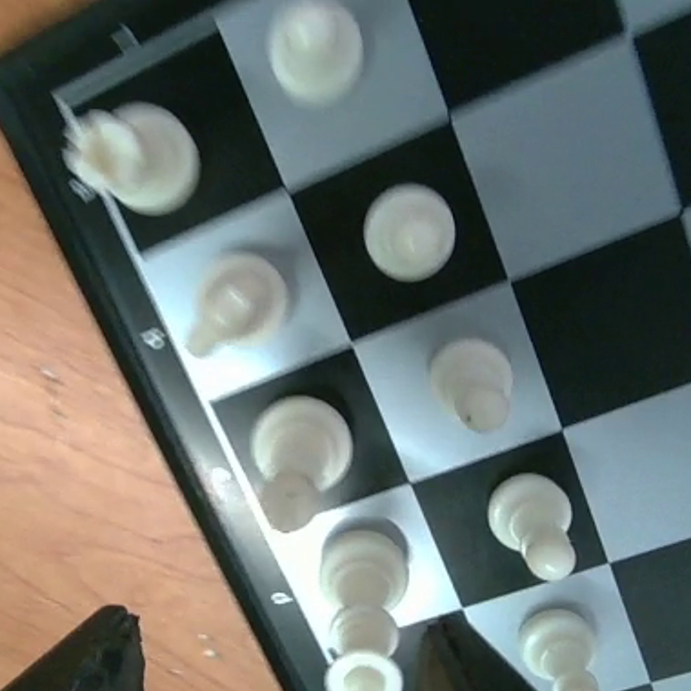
- Please give the horizontal and the vertical move that line up the jaws with the board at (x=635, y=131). (Unit: cm)
- Right 6.0 centimetres / up 5.7 centimetres.
- left/right distance from the fingertips to the cream-white pawn at (x=530, y=513)
(Unit: cm)
- Right 4.6 centimetres.
- if the hand moves 8 centimetres straight ahead, does it still fall short of the board
- No.
- If the gripper moves 2 centimetres in the direction it points, is it still short of the cream-white pawn at (x=530, y=513), or not?
- Yes.
